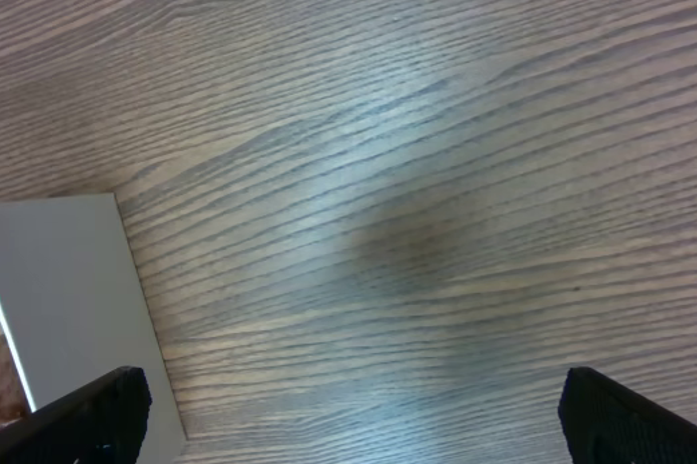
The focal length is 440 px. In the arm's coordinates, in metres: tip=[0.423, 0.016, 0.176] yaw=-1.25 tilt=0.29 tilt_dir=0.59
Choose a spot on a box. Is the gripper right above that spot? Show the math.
Box: pixel (47, 244)
Going straight down, the gripper lands at: (373, 246)
Gap right in the picture: about -0.169 m
Gap up in the picture: about 0.009 m
Picture right, in the arm's axes = (cos(yaw), sin(yaw)) = (cos(-1.25), sin(-1.25)) = (0.315, -0.949)
Picture up, in the arm's axes = (-sin(yaw), cos(yaw)) = (0.949, 0.315)
Move = gap right * picture right + gap up * picture up = -0.169 * (0.315, -0.949) + 0.009 * (0.949, 0.315) = (-0.045, 0.163) m
New position = tip + move = (0.423, 0.016) + (-0.045, 0.163) = (0.378, 0.179) m
Distance to move = sqrt((-0.045)^2 + 0.163^2) = 0.169 m
Lined up (within 0.02 m)? 0.169 >= 0.02, so no
